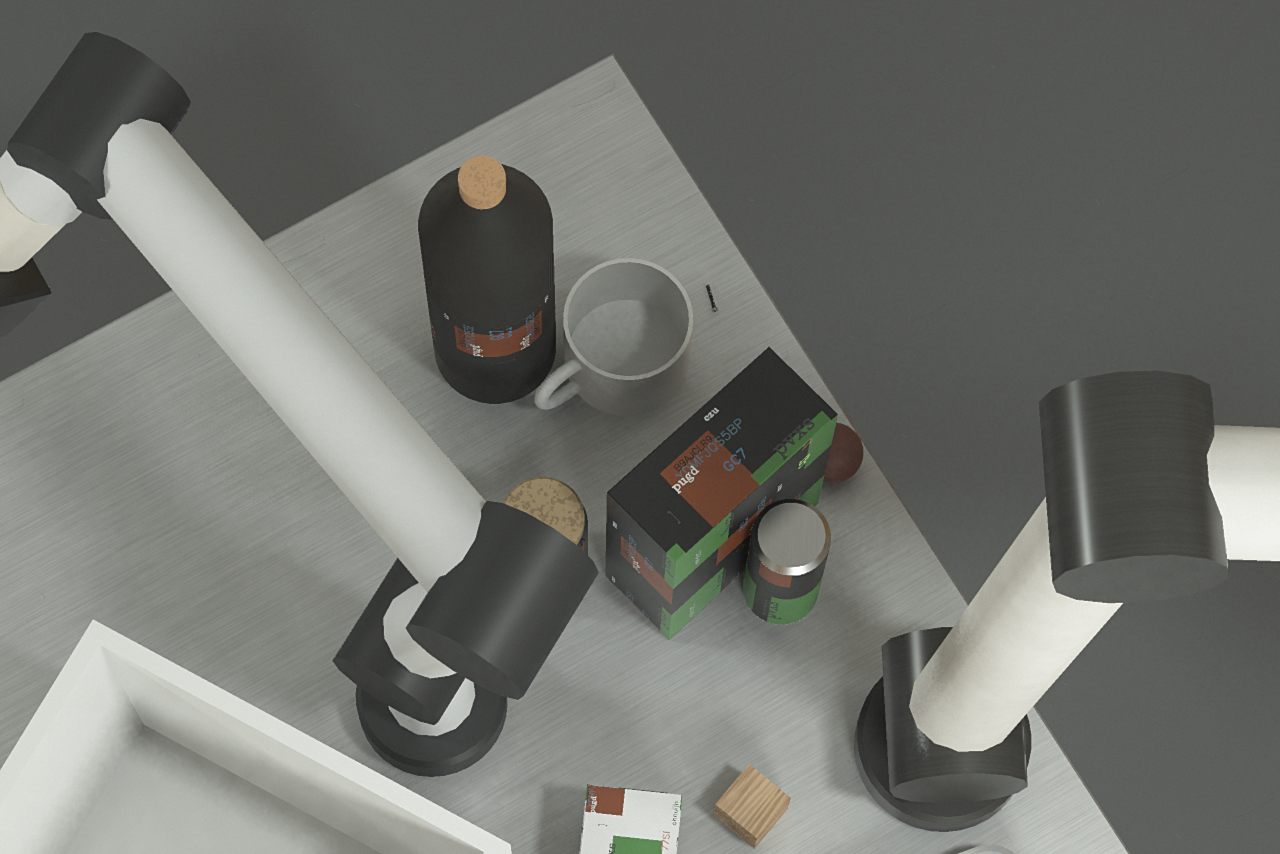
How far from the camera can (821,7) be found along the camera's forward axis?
335.6cm

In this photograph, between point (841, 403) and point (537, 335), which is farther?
point (841, 403)

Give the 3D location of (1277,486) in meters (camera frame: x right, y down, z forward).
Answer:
(0.327, 0.031, 1.689)

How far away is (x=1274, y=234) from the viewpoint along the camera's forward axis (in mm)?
3284

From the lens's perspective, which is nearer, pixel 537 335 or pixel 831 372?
pixel 537 335

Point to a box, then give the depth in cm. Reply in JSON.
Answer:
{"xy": [714, 491], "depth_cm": 212.3}

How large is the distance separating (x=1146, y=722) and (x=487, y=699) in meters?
1.061

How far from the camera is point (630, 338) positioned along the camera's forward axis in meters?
2.361

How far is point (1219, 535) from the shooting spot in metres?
1.678

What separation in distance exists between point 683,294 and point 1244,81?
122.4 cm

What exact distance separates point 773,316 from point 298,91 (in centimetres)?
107.5

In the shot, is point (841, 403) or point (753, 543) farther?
point (841, 403)

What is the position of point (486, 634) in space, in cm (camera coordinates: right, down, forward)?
(-8.6, 11.7, 184.7)

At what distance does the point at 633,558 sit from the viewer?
7.211ft

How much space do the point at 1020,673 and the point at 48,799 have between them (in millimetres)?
643

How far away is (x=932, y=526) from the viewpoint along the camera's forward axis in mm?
3182

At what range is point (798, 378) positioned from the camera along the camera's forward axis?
2.148 meters

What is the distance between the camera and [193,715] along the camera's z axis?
212.3 cm

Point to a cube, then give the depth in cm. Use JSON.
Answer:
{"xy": [751, 806], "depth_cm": 222.1}
